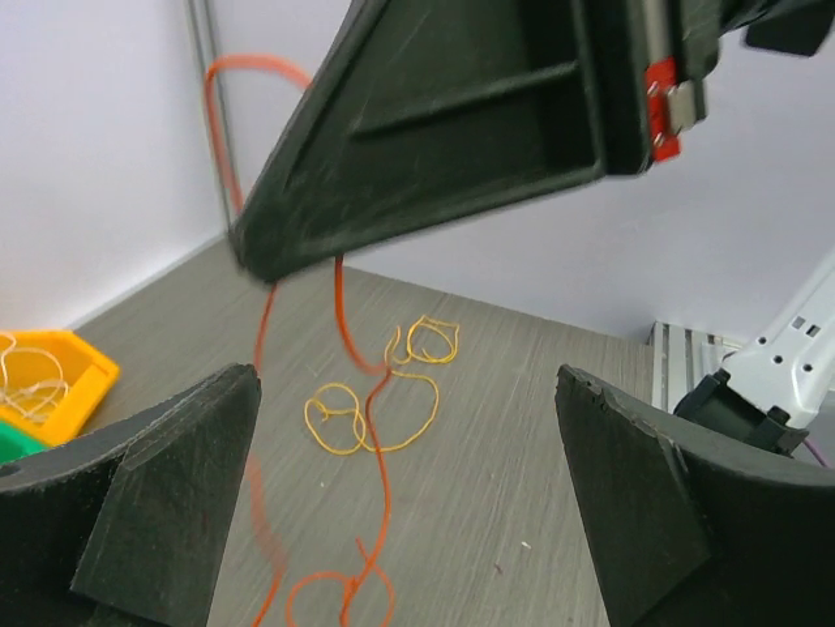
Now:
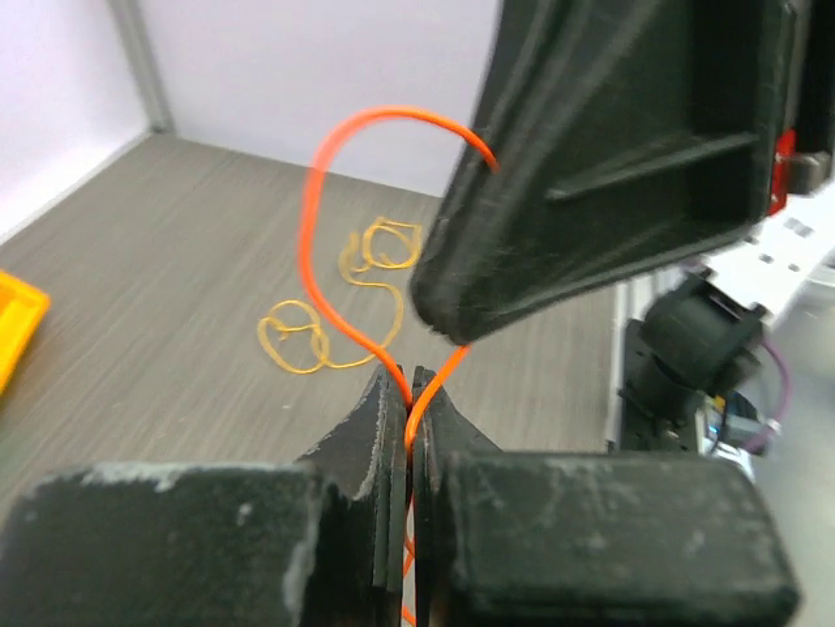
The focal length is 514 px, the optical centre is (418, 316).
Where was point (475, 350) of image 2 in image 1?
[509, 443]
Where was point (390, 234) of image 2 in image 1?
[432, 331]
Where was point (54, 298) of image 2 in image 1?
[123, 370]
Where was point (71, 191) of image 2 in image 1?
[151, 280]
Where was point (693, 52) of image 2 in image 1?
moved
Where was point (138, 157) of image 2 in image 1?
[212, 255]
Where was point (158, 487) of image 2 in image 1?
on the gripper
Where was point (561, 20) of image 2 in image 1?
moved
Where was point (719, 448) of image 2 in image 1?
hidden
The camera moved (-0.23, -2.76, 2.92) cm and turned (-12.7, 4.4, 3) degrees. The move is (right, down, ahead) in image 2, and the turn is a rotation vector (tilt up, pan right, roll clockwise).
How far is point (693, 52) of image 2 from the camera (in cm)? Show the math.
Match in image 1: it moved, so can't triangulate
Depth by eye ~ 11.3 cm
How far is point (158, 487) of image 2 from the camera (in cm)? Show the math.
Match in image 1: it moves with the camera, so can't triangulate
Depth by eye ~ 3.3 cm
